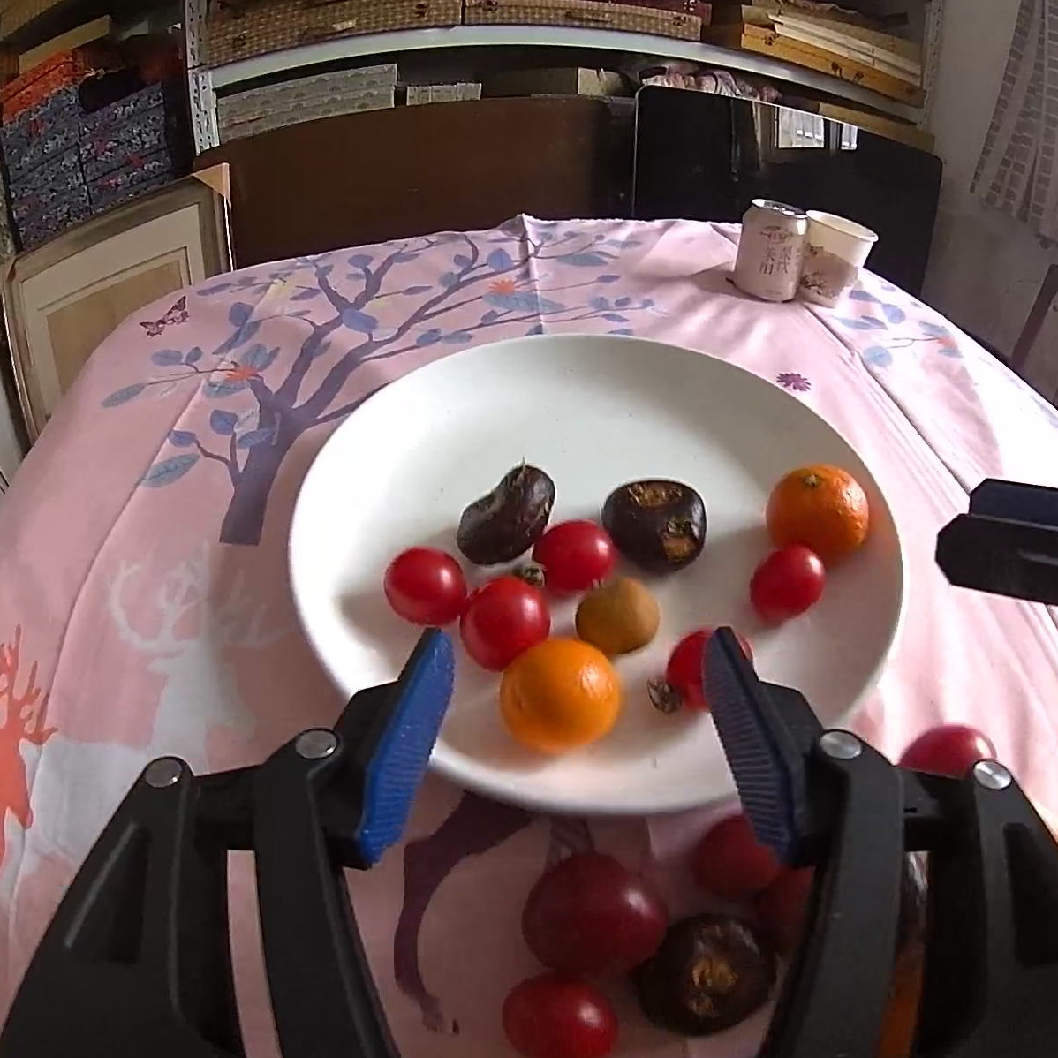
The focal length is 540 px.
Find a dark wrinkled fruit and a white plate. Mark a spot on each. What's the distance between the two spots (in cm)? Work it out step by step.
Dark wrinkled fruit: at (503, 524), depth: about 20.0 cm
White plate: at (601, 411), depth: about 30.0 cm
Gap in the image plane: about 7.2 cm
Depth gap = 30.0 - 20.0 = 10.0 cm
Straight-line distance = sqrt(gap in the image plane^2 + depth gap^2) = sqrt(7.2^2 + 10.0^2) = 12.3 cm
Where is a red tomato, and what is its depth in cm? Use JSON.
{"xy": [425, 587], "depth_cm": 18.4}
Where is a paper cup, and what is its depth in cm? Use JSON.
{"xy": [837, 245], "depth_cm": 42.8}
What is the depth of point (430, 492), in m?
0.251
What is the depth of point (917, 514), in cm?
26.9
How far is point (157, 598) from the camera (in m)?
0.196
